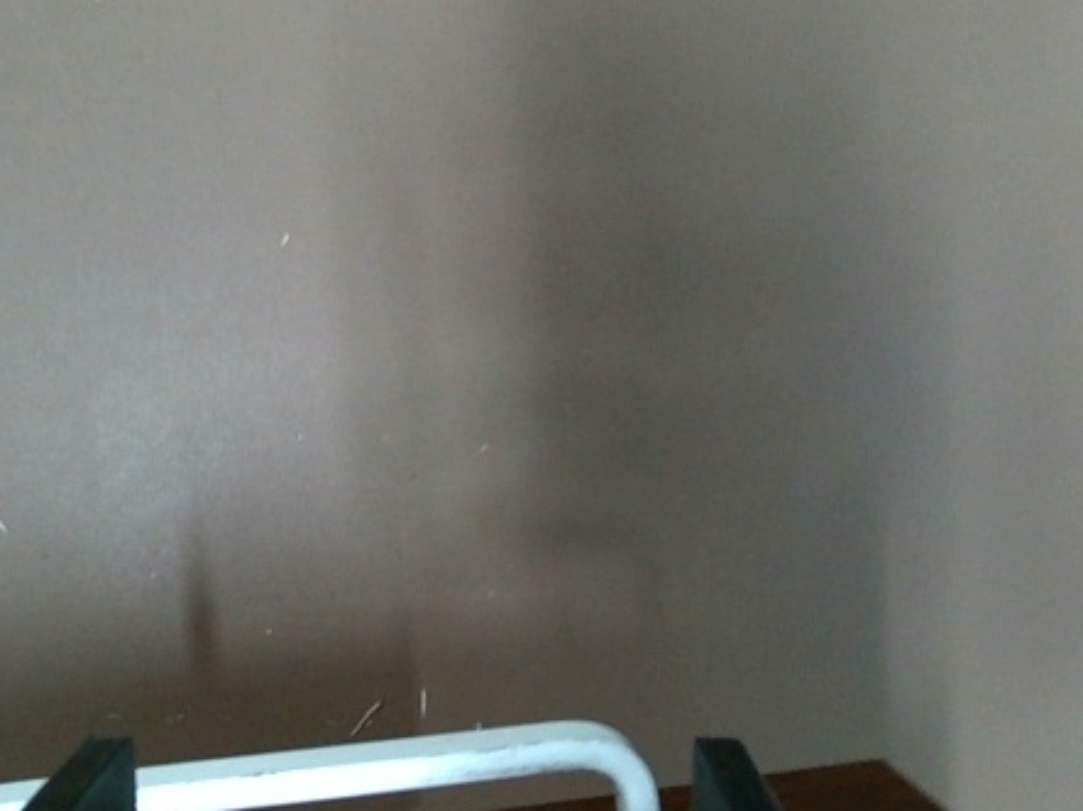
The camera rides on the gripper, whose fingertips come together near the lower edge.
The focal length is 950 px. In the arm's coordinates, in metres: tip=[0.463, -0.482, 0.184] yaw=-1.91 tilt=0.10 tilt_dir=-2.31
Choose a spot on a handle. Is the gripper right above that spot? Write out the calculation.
Handle: at (394, 775)
Where the gripper would land: (399, 520)
Offset right in the image ≈ -0.004 m
Offset up in the image ≈ -0.024 m
Image right, in the arm's axes = (cos(yaw), sin(yaw)) = (cos(-1.91), sin(-1.91)) = (-0.333, -0.943)
Image up, in the arm's axes = (-sin(yaw), cos(yaw)) = (0.943, -0.333)
Move = offset right · image right + offset up · image up = -0.004 · (-0.333, -0.943) + (-0.024) · (0.943, -0.333) = (-0.021, 0.012) m
New position = tip + move = (0.463, -0.482) + (-0.021, 0.012) = (0.442, -0.470) m
Length of the move = √((-0.021)² + 0.012²) = 0.024 m
Lined up (within 0.02 m)? 0.024 ≥ 0.02, so no
